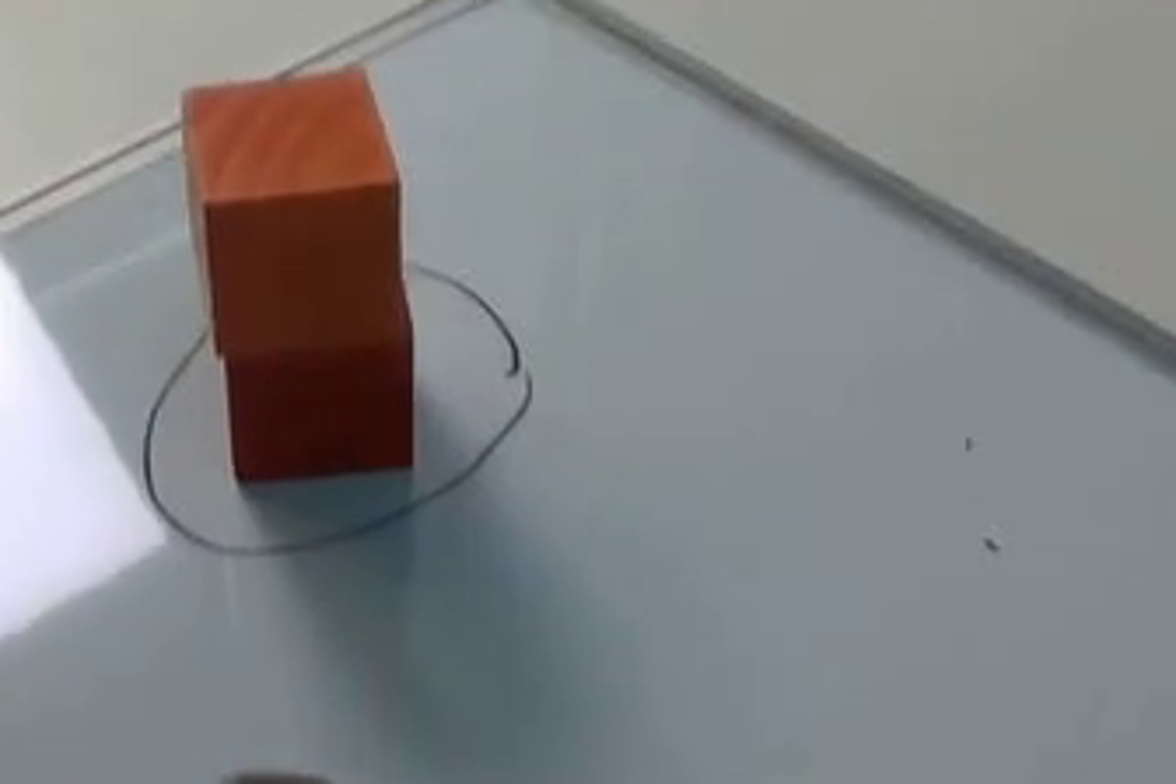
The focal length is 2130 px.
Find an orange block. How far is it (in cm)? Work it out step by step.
Pixel: (288, 159)
Edge pixels: (281, 78), (313, 349)
Span in the image = √((313 - 281)² + (349 - 78)²) = 273 px
Actual span ≈ 7.1 cm
Distance = focal length · actual span / span in the image = 2130 · 7.1 / 273 = 55.4 cm
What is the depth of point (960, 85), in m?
0.74
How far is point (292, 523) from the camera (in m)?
0.58
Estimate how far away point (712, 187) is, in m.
0.69
